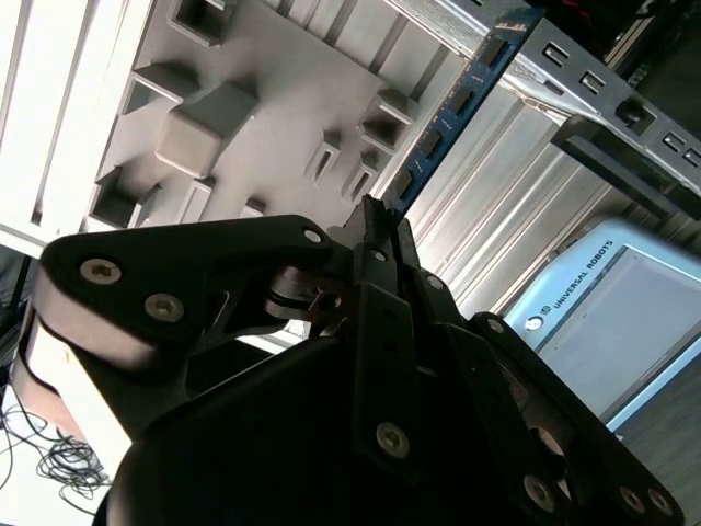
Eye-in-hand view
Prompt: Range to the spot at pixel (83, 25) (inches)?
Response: approximately 12.4 in

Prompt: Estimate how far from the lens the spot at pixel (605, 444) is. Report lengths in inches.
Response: approximately 3.7 in

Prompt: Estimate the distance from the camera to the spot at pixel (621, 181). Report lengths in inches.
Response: approximately 9.7 in

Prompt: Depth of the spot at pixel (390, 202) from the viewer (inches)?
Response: approximately 6.5 in

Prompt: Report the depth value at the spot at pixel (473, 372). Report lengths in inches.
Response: approximately 3.5 in

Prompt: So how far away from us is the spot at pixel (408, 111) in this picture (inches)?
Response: approximately 12.7 in

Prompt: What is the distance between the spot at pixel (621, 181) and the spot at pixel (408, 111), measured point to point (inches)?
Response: approximately 5.9 in

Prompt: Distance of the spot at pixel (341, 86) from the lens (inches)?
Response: approximately 13.3 in

